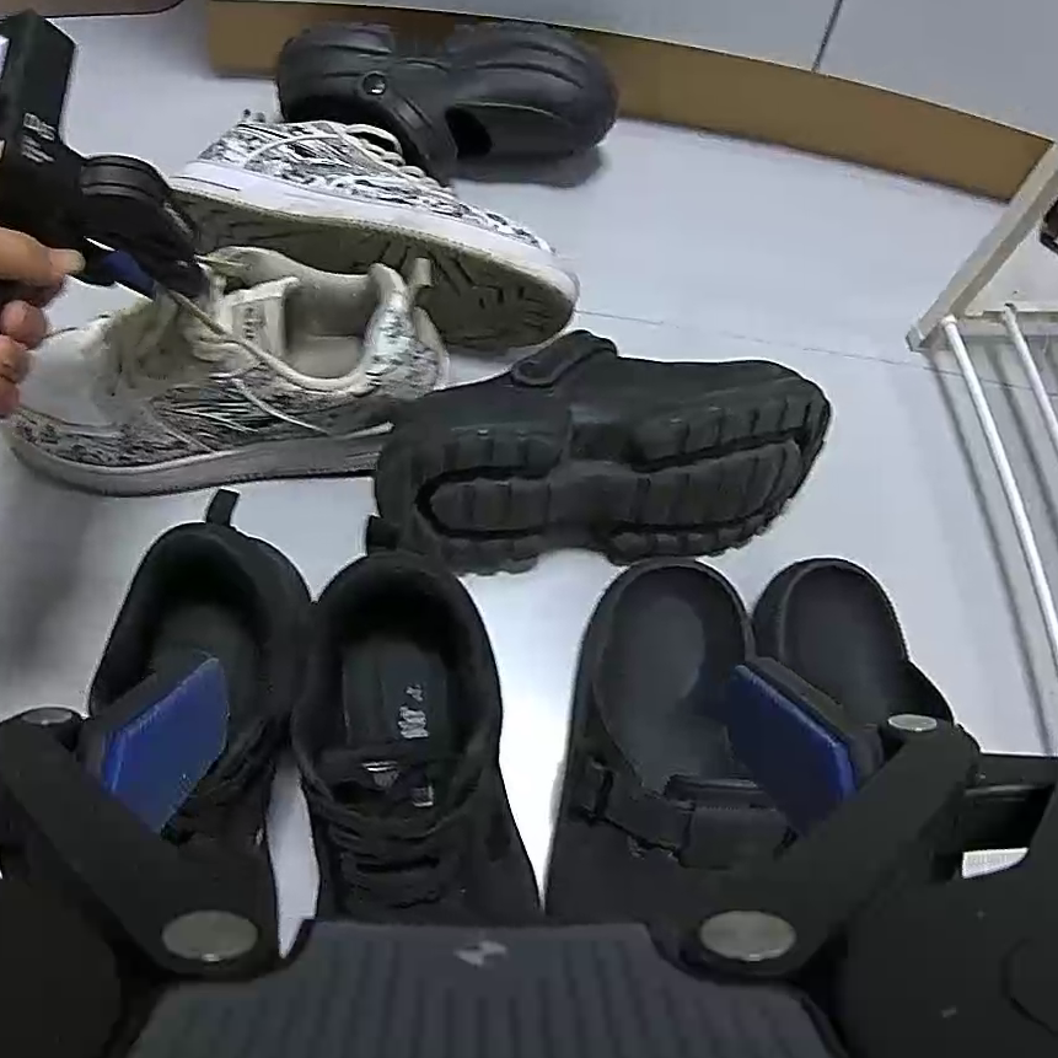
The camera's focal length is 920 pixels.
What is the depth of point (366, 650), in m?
0.459
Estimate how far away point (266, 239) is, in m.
0.567
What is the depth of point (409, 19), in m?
0.652
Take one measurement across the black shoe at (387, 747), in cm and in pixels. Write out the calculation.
Actual size ≈ 8.9 cm
Edge pixels: (297, 760), (499, 731)
Size in pixels = √((499 - 297)² + (760 - 731)²) = 204 px
